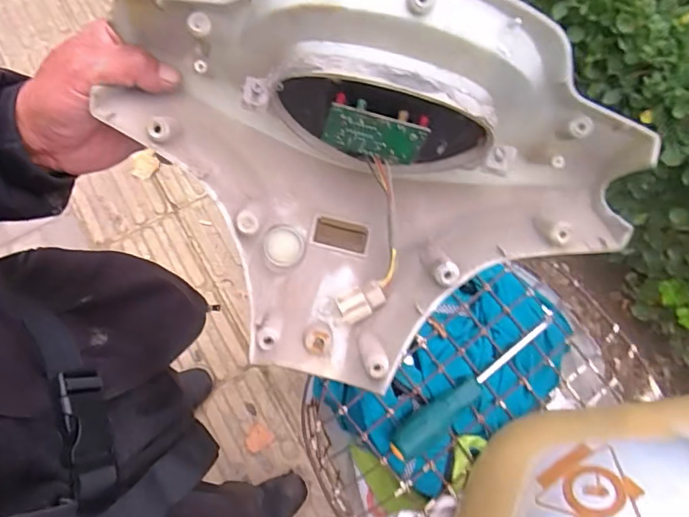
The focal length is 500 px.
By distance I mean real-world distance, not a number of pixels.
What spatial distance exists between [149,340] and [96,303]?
56mm

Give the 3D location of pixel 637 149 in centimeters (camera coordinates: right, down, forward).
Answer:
(18.4, -7.0, 33.3)

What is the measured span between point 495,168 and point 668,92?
2.634ft

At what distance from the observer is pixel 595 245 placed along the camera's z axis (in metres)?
0.347

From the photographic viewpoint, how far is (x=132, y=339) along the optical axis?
0.405 meters

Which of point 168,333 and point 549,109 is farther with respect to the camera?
point 168,333

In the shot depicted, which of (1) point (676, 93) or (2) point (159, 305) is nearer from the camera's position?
(2) point (159, 305)

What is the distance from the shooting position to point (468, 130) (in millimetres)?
309

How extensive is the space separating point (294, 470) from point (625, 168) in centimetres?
112.9

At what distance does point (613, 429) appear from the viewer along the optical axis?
42.3cm

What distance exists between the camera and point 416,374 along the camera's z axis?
1.596ft

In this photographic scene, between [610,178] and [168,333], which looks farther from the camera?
[168,333]

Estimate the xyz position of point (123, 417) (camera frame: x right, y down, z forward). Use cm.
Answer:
(-16.0, 11.4, 35.3)

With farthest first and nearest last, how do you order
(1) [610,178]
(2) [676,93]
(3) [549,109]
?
(2) [676,93]
(1) [610,178]
(3) [549,109]

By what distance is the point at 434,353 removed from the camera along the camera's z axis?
0.490 metres

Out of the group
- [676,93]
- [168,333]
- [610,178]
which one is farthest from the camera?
[676,93]

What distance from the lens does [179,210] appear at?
1481mm

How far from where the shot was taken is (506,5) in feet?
0.893

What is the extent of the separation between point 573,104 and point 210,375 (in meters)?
1.196

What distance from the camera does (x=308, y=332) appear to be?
0.338 meters

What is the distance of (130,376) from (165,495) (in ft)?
0.296

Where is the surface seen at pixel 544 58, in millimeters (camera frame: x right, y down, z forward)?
(110, -112, 287)

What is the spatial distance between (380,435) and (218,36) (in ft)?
1.212
